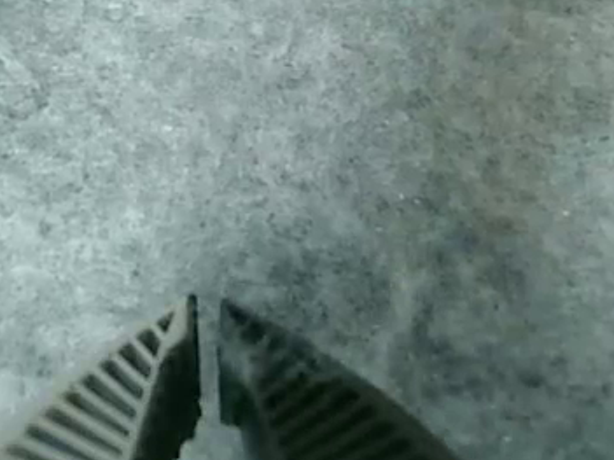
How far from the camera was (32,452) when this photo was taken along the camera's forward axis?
9.2 centimetres

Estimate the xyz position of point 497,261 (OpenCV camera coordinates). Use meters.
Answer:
(0.035, 0.006, 0.152)

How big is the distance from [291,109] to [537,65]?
0.048 metres

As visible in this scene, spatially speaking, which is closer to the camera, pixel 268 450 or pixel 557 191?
pixel 268 450

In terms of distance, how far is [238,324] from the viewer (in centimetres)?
12.1

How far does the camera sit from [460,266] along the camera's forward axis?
0.497 feet

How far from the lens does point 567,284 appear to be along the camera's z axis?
0.502 feet

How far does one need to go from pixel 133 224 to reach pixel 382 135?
50 mm

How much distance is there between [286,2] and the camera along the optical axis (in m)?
0.152

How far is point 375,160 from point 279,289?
30 mm

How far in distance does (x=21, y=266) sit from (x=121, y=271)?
18mm

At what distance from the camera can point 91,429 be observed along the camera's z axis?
96 millimetres

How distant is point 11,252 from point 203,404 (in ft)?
0.148

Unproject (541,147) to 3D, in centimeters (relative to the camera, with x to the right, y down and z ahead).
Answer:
(4.4, -1.6, 15.4)

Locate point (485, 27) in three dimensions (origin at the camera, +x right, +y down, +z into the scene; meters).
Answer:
(0.035, -0.039, 0.155)

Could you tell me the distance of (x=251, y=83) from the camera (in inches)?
5.93

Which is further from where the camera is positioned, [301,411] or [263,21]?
[263,21]

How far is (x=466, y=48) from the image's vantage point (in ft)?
0.506

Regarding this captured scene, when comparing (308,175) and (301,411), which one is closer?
(301,411)

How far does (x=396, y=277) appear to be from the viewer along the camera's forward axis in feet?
0.493
